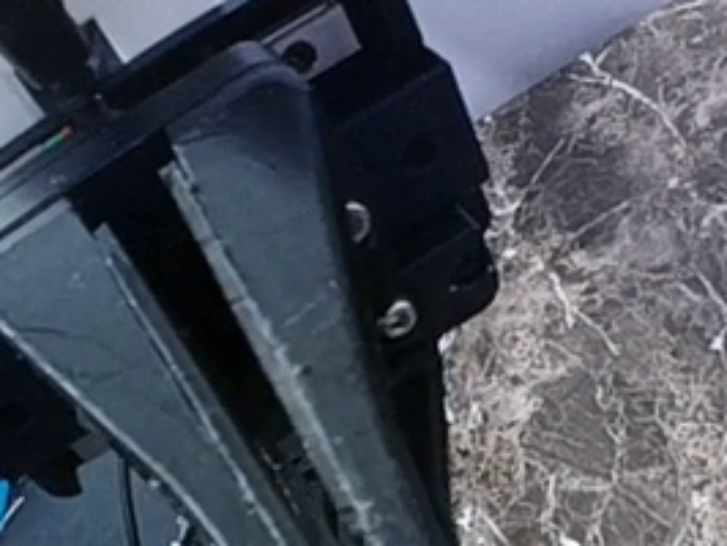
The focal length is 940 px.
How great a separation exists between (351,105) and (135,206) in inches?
1.64

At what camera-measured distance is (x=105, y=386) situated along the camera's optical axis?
0.110 metres

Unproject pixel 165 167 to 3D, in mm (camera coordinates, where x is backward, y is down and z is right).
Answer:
(-128, -15, -27)

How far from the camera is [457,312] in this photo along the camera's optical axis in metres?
0.171

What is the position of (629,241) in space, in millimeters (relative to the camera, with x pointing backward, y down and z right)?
(-490, -19, 142)

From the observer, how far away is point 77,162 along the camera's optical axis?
12.9 cm

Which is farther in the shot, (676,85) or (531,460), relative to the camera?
(676,85)

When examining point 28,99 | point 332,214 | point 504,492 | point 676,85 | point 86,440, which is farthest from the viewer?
point 676,85

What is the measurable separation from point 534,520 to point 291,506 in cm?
32.2

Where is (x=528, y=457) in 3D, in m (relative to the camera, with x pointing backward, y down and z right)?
(-0.427, 0.084, 0.078)

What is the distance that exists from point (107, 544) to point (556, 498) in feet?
1.065

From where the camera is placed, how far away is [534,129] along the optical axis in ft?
2.032

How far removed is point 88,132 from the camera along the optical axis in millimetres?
134

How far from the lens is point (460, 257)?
16.6cm

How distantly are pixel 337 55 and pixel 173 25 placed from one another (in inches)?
1.05

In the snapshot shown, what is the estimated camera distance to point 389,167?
15.9 centimetres

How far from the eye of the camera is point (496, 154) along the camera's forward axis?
0.629m

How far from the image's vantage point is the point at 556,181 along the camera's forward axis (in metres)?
0.566

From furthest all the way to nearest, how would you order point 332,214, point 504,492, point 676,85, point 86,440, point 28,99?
point 676,85 > point 504,492 > point 86,440 > point 28,99 > point 332,214

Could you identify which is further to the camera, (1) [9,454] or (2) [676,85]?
(2) [676,85]

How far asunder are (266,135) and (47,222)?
32 mm

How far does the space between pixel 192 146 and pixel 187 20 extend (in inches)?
1.37

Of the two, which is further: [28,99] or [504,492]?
[504,492]
